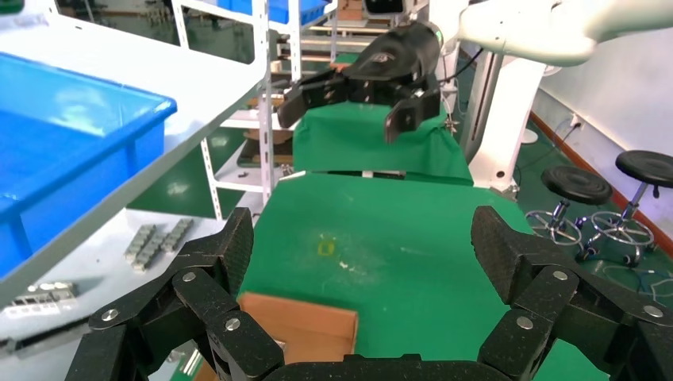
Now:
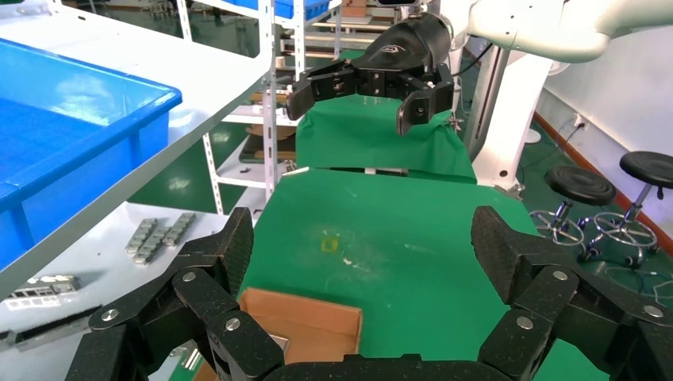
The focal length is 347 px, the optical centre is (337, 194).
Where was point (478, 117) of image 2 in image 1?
[475, 119]
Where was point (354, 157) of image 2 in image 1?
[351, 160]
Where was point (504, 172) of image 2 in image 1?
[501, 173]
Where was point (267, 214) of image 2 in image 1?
[264, 218]
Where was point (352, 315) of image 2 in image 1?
[348, 318]
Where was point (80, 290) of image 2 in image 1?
[79, 297]
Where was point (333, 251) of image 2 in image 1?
[330, 254]
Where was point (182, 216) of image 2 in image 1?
[180, 221]
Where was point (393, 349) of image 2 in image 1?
[389, 351]
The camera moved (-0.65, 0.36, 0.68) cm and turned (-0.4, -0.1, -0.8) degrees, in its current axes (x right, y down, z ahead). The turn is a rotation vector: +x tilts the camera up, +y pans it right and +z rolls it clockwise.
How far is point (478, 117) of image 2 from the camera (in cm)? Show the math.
Same point in image 1: (475, 119)
Lens distortion: small
With the camera's turn undone = (475, 119) rotated by (0.4, 0.1, 0.8) degrees = (477, 118)
Disparity in x = 477 − 478 = -1 px, too small to triangulate
Depth ≈ 179.2 cm
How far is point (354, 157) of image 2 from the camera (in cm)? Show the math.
Same point in image 1: (351, 160)
Lens distortion: small
With the camera's turn undone = (351, 160) rotated by (0.4, 0.1, 0.8) degrees = (352, 158)
Disparity in x = 352 − 354 = -2 px, too small to triangulate
Depth ≈ 139.3 cm
